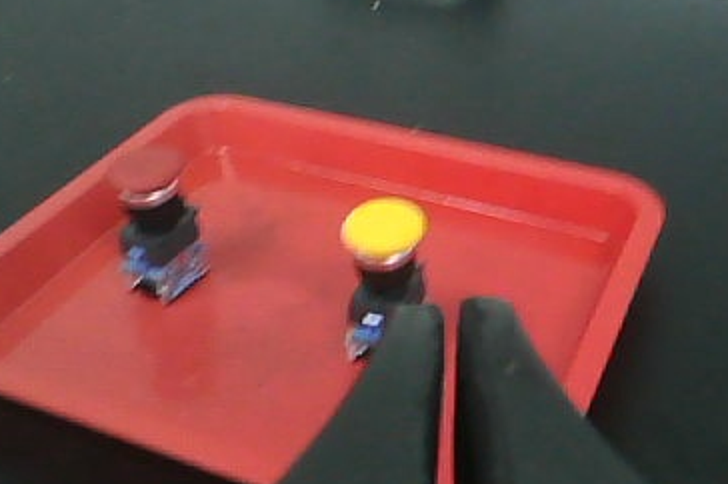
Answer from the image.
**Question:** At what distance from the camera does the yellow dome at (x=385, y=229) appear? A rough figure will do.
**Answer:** 18 in.

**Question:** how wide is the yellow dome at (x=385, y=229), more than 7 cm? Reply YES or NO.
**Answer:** NO.

